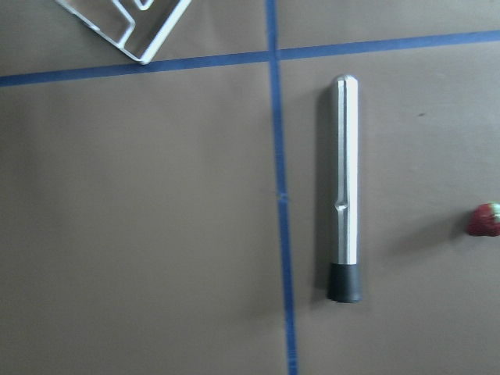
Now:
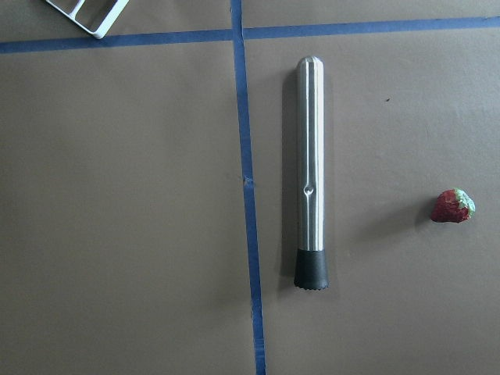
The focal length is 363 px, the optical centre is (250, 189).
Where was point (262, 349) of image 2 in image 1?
[294, 360]
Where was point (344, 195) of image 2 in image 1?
[378, 209]
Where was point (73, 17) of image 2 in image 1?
[121, 46]
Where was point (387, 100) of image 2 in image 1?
[422, 115]
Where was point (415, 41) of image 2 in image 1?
[450, 56]
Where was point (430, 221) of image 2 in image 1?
[465, 235]
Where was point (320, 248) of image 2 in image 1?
[353, 262]
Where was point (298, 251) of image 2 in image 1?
[331, 264]
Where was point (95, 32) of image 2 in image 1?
[141, 59]
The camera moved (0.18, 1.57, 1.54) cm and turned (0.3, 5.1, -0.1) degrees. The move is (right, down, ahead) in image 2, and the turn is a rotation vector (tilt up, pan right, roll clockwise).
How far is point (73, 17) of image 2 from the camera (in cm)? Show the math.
Match in image 1: (121, 46)
Lens distortion: small
With the camera's turn undone = (121, 46) rotated by (-0.3, -5.1, 0.1) degrees = (84, 43)
Parallax in y = 43 − 17 = 26 px
Pixels from centre = 43 − 189 = -146 px
Depth = (focal length × move down − pixels from centre × move ahead) ÷ parallax = (363 × 1.57 − (-146) × 1.54) ÷ 26 = (569.91 − (-224.84)) ÷ 26 = 794.75 ÷ 26 = 30.6 cm
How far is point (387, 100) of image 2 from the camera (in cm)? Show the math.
Match in image 1: (422, 115)
Lens distortion: small
With the camera's turn undone = (422, 115) rotated by (-0.3, -5.1, 0.1) degrees = (384, 120)
Parallax in y = 120 − 100 = 20 px
Pixels from centre = 120 − 189 = -69 px
Depth = (focal length × move down − pixels from centre × move ahead) ÷ parallax = (363 × 1.57 − (-69) × 1.54) ÷ 20 = (569.91 − (-106.26)) ÷ 20 = 676.17 ÷ 20 = 33.8 cm
